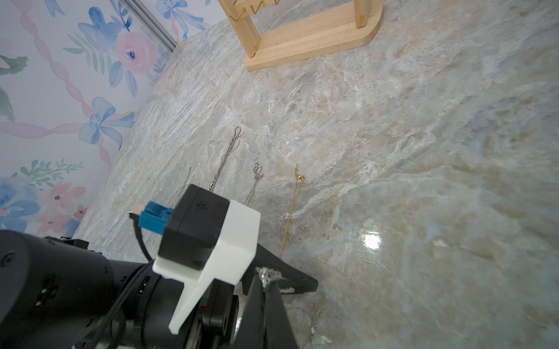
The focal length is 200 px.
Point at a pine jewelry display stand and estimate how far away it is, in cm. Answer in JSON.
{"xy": [342, 28], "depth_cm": 30.8}
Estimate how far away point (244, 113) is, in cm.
36.8
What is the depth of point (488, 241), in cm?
15.2
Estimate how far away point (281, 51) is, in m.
0.36
